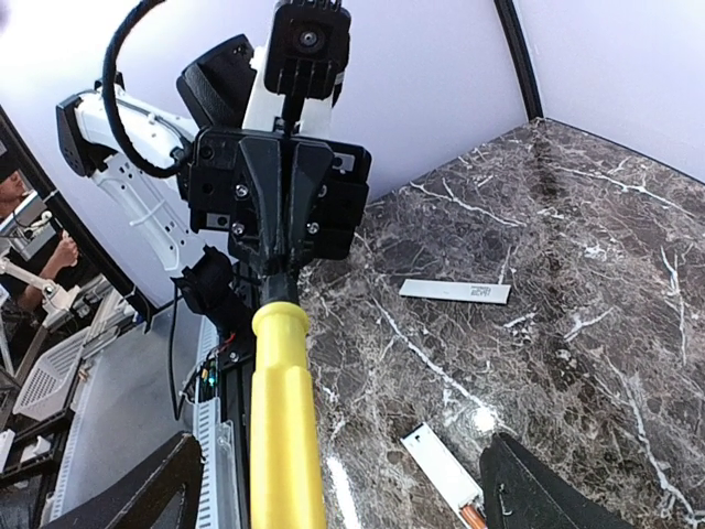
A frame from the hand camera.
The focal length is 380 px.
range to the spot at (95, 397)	64.5 cm
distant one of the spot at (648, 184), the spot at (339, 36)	the spot at (648, 184)
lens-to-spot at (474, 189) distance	62.5 cm
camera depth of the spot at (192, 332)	66.4 cm
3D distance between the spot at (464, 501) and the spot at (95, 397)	73.5 cm
